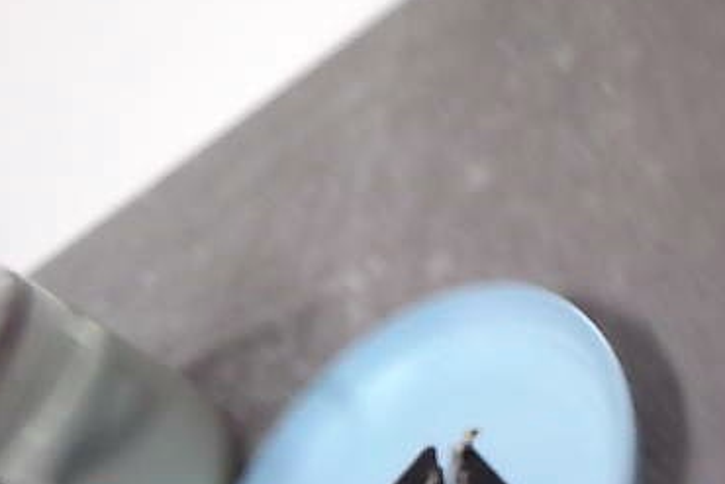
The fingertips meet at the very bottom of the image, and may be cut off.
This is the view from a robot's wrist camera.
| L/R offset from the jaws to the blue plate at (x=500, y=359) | right: 2 centimetres |
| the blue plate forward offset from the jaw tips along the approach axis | 22 centimetres |
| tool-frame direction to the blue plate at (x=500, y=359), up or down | down |
